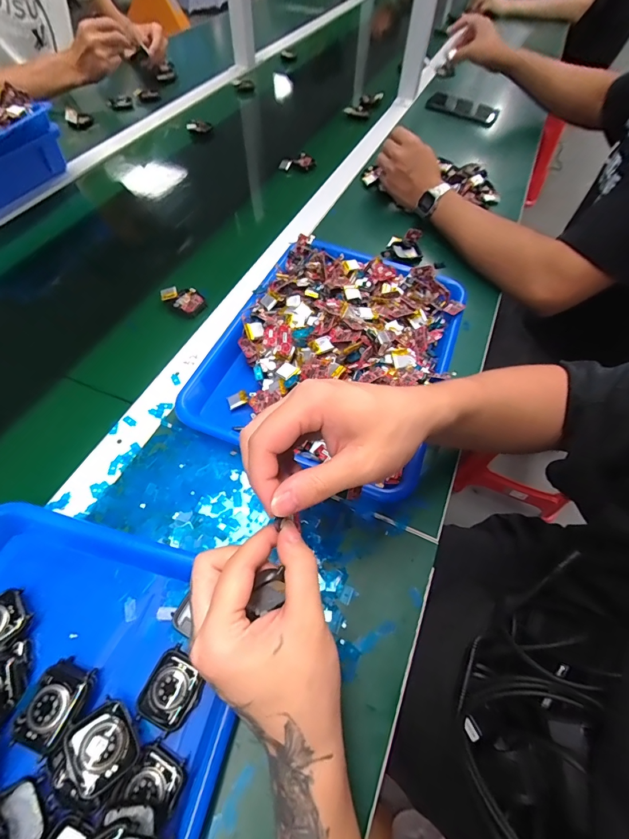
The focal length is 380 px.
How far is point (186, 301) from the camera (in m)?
0.49
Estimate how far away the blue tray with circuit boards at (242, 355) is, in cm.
43.0
